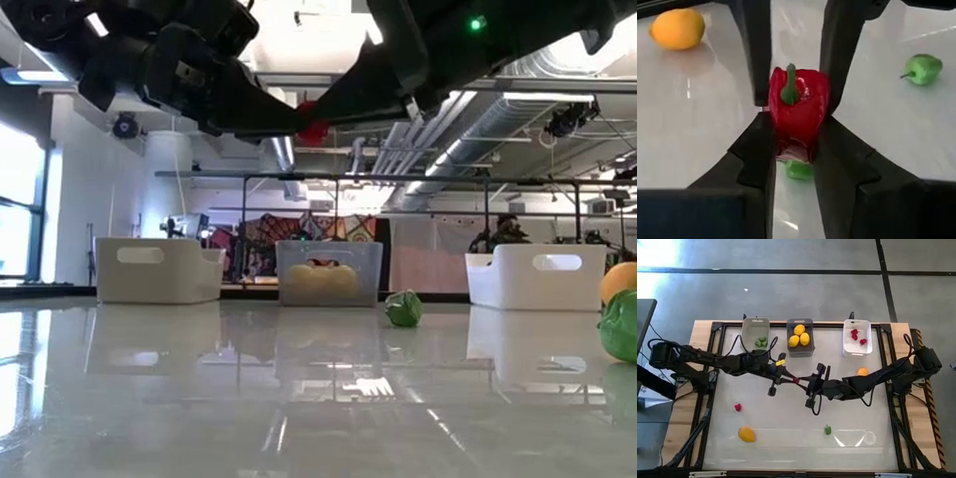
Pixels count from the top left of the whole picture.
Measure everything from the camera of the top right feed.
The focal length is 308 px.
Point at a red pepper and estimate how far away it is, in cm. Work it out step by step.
Position in the image: (797, 106)
Endpoints: (793, 158), (801, 69)
Span in pixels = √((801 - 793)² + (158 - 69)²) = 89 px
Real span ≈ 2.9 cm
Distance from the camera = focal length × real span / span in pixels = 308 × 2.9 / 89 = 10.0 cm
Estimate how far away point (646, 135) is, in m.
0.33
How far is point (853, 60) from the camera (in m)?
0.38
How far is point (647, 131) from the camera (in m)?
0.33
